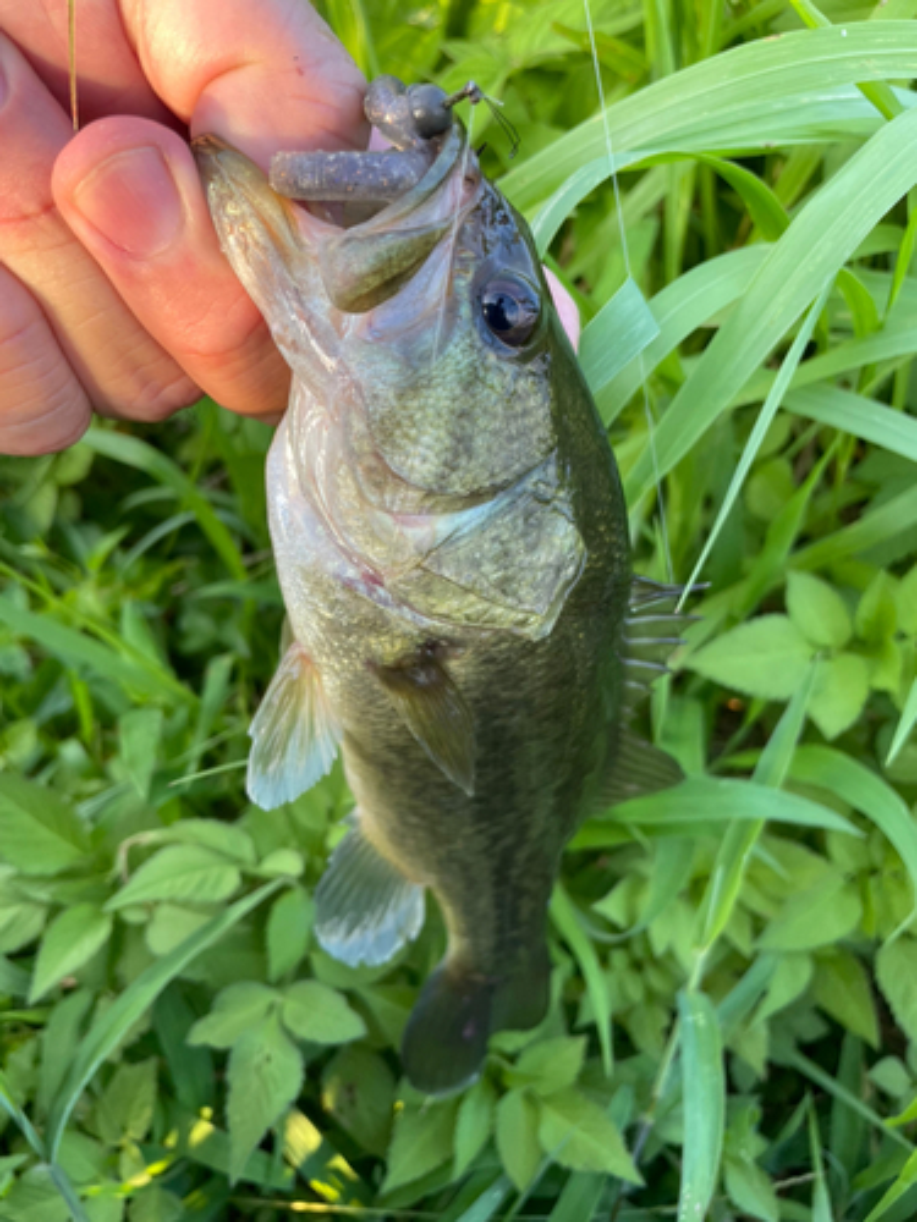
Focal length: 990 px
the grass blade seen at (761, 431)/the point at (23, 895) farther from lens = point at (23, 895)
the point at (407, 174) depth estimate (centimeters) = 14.4
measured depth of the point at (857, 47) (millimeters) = 172
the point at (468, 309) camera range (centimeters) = 15.2
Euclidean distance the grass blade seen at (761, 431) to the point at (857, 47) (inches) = 2.7
